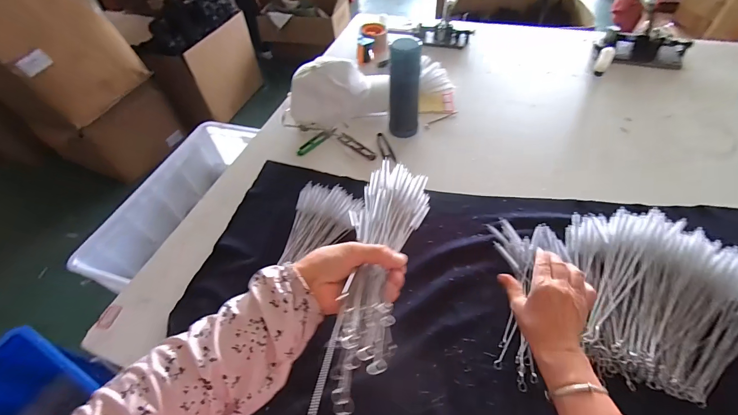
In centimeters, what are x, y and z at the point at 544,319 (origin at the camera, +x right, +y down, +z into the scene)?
(21.1, 13.5, 40.6)

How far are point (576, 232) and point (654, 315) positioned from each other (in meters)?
0.151

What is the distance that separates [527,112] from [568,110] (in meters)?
0.098

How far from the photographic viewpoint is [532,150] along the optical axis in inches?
28.40

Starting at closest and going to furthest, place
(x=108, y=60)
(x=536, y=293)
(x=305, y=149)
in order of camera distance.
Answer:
(x=536, y=293), (x=305, y=149), (x=108, y=60)

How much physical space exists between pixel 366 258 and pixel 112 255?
87.7 centimetres

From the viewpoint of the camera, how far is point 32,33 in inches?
43.33

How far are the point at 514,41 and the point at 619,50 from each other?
27.3 centimetres

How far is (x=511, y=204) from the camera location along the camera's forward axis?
62.3 centimetres

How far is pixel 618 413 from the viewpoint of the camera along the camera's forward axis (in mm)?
334

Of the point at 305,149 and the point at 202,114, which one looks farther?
the point at 202,114

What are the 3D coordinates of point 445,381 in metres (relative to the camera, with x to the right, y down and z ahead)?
(0.099, 0.228, 0.440)

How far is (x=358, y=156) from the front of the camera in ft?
2.378

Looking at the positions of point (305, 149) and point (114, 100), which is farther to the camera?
point (114, 100)

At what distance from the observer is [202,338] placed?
0.287 meters

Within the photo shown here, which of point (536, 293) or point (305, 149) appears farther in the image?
point (305, 149)

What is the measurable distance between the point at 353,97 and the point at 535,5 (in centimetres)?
123.3

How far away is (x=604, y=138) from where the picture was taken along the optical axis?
722mm

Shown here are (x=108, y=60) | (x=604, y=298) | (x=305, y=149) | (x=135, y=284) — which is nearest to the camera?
(x=604, y=298)

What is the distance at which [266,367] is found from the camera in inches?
11.63

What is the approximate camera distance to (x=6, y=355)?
2.312ft

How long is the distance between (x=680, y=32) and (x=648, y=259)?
1.707 meters

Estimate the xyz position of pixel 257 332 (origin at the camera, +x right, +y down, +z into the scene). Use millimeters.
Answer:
(-96, 108, 292)
